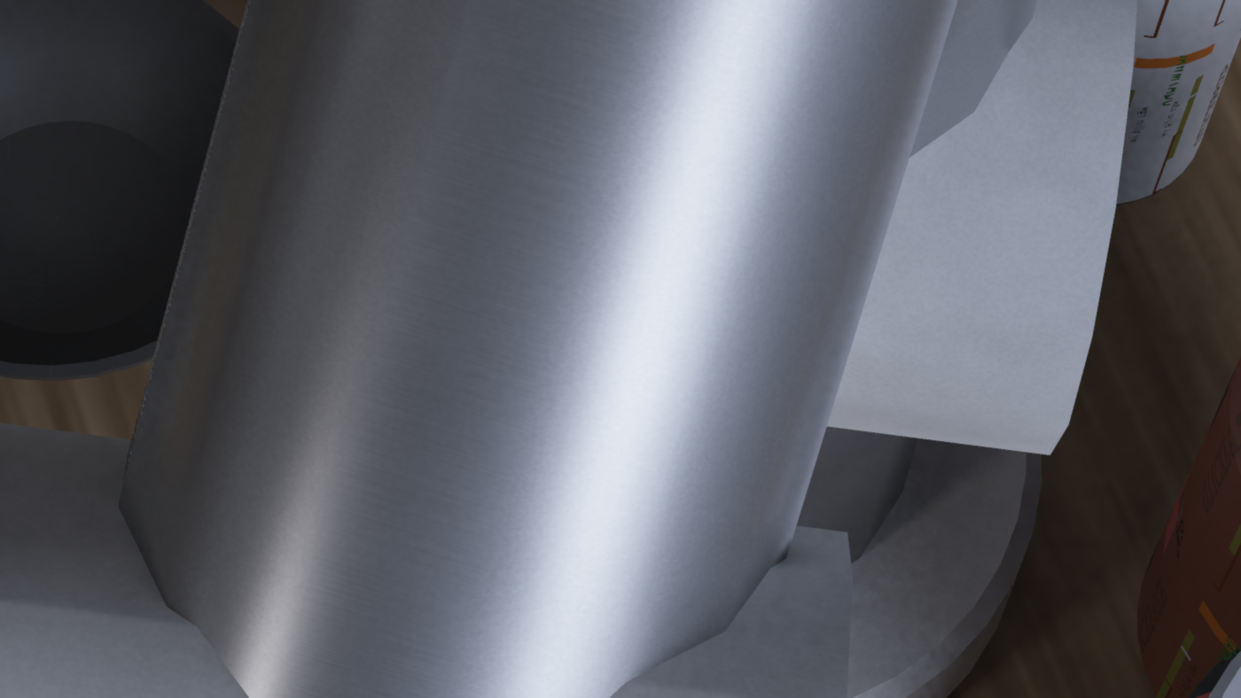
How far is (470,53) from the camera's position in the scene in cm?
41.9

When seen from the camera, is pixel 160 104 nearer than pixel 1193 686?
No

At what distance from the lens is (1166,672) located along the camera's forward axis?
80.9 cm

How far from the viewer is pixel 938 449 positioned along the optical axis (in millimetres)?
813

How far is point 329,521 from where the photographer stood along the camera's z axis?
43.1 centimetres

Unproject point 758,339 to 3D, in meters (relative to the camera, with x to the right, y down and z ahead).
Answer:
(0.016, -0.001, 0.436)

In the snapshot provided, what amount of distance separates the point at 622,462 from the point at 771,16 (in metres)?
0.054

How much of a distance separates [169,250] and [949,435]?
0.241 m

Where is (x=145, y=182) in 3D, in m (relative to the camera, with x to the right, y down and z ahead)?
(-0.110, -0.038, 0.868)

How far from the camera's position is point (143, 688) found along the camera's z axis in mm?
438

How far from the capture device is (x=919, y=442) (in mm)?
813

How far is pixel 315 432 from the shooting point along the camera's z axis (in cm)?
43.2

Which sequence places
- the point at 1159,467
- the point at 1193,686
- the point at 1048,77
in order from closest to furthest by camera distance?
1. the point at 1048,77
2. the point at 1193,686
3. the point at 1159,467

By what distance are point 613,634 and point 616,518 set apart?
0.048ft

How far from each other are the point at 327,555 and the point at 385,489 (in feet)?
0.035

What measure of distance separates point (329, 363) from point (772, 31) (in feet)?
0.208

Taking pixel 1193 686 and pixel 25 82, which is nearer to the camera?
pixel 1193 686

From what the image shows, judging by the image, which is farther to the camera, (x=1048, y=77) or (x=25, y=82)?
(x=25, y=82)

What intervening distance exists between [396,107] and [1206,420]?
46.5 centimetres

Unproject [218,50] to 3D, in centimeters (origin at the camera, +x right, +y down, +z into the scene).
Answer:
(-9.2, -6.8, 85.8)

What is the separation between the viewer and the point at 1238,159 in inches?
35.05

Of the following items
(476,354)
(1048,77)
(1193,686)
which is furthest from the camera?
(1193,686)

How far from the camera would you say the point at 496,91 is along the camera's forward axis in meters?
0.419
